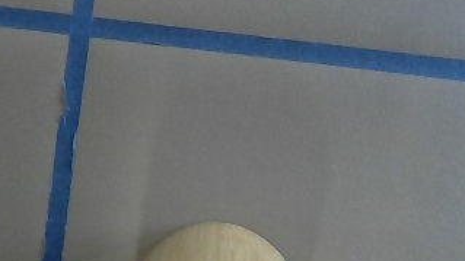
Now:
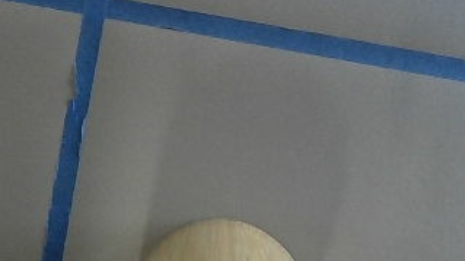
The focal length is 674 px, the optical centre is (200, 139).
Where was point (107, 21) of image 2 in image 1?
[92, 40]
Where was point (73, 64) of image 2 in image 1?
[62, 83]
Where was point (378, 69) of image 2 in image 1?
[353, 71]
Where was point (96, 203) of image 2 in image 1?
[91, 214]
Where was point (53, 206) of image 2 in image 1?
[49, 219]
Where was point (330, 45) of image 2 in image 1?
[305, 51]
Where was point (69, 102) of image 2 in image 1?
[60, 119]
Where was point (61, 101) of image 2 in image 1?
[53, 118]
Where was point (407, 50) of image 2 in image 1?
[379, 51]
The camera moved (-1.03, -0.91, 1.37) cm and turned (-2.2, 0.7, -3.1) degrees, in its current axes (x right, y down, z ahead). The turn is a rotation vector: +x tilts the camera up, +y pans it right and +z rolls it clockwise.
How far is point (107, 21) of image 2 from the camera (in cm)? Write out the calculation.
Same point in image 1: (92, 40)
Lens distortion: small
Without the rotation = (92, 40) rotated by (2.2, -0.7, 3.1) degrees = (89, 7)
Disparity in x = 89 - 107 = -18 px
Pixels from centre = 89 - 200 = -111 px
Depth = (focal length * move right - pixels from centre * move ahead) / disparity = (674 * (-1.03) - (-111) * 1.37) / (-18) = (-694.22 - (-152.07)) / (-18) = -542.15 / (-18) = 30.1 cm
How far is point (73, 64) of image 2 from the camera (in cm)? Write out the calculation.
Same point in image 1: (62, 83)
Lens distortion: small
Without the rotation = (62, 83) rotated by (2.2, -0.7, 3.1) degrees = (57, 49)
Disparity in x = 57 - 73 = -16 px
Pixels from centre = 57 - 200 = -143 px
Depth = (focal length * move right - pixels from centre * move ahead) / disparity = (674 * (-1.03) - (-143) * 1.37) / (-16) = (-694.22 - (-195.91)) / (-16) = -498.31 / (-16) = 31.1 cm
